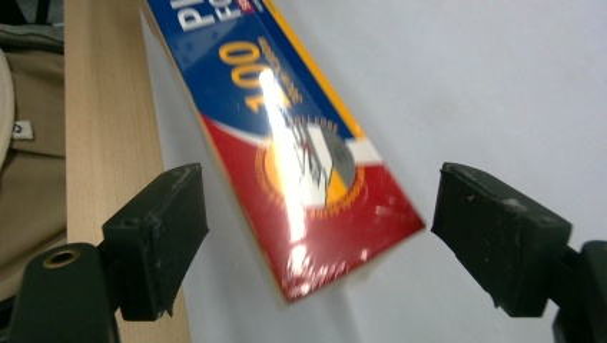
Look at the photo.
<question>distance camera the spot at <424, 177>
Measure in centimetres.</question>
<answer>21.1 cm</answer>
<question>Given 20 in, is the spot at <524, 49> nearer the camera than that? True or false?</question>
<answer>True</answer>
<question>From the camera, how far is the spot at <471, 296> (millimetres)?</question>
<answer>180 mm</answer>
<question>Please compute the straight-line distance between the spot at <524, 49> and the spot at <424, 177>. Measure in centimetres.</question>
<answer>16.2 cm</answer>
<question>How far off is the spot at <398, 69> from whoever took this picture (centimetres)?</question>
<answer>25.2 cm</answer>
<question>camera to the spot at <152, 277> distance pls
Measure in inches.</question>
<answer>2.7 in</answer>
